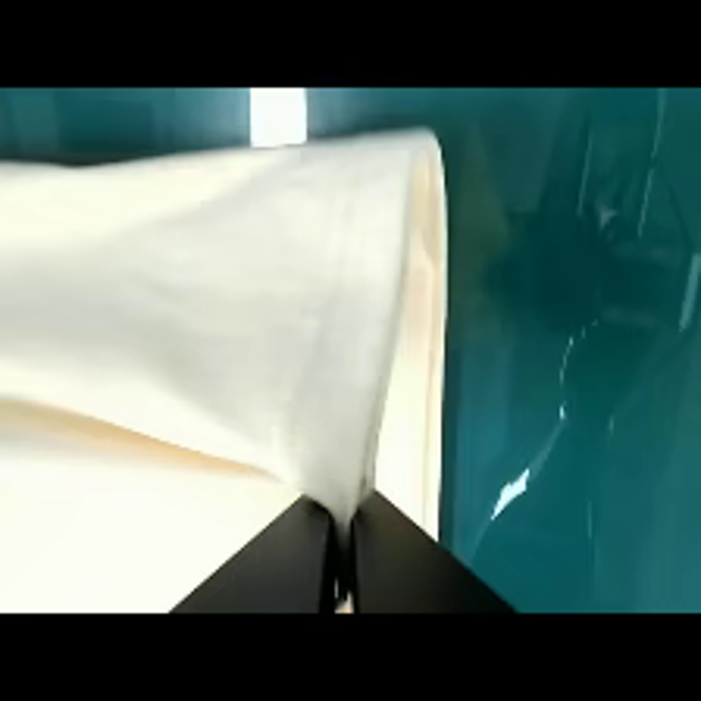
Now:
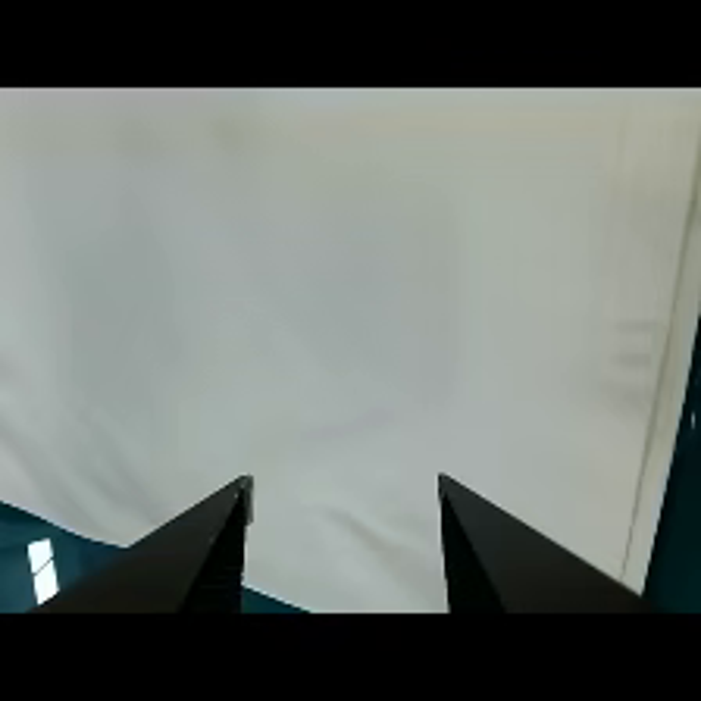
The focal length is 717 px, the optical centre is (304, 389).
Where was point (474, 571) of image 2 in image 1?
on the gripper
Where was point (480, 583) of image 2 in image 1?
on the gripper
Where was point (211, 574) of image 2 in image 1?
on the gripper
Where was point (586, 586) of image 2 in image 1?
on the gripper
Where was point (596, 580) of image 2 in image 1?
on the gripper
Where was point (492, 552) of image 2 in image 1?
on the gripper
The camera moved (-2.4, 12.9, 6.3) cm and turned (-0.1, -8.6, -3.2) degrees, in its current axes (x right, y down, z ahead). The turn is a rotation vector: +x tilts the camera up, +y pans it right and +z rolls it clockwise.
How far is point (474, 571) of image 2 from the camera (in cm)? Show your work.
Match in image 1: it moves with the camera, so can't triangulate
Depth ≈ 14.6 cm
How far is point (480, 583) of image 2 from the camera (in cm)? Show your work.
Match in image 1: it moves with the camera, so can't triangulate
Depth ≈ 14.2 cm
